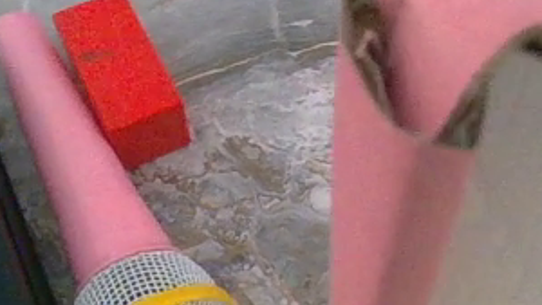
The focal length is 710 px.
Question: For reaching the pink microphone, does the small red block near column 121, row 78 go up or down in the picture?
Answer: down

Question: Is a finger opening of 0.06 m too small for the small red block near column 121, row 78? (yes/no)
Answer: no

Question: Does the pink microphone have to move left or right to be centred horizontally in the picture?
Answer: right

